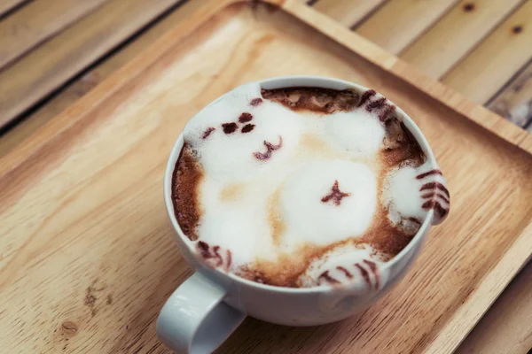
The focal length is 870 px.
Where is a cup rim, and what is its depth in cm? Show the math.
Location: (299, 83)
Opposite edges: (168, 211), (426, 144)
Span in pixels = sqrt((426 - 168)^2 + (211 - 144)^2) = 267 px
Physical span ≈ 9.9 cm
Distance from the camera = focal length * physical span / span in pixels = 870 * 9.9 / 267 = 32.3 cm
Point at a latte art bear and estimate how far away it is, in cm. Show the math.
Location: (302, 187)
Opposite edges: (175, 179), (449, 195)
Span in pixels = sqrt((449 - 175)^2 + (195 - 179)^2) = 274 px
Physical span ≈ 9.9 cm
Distance from the camera = focal length * physical span / span in pixels = 870 * 9.9 / 274 = 31.4 cm
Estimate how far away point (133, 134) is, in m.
0.380
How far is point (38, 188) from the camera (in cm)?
36.3
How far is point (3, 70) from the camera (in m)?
0.445
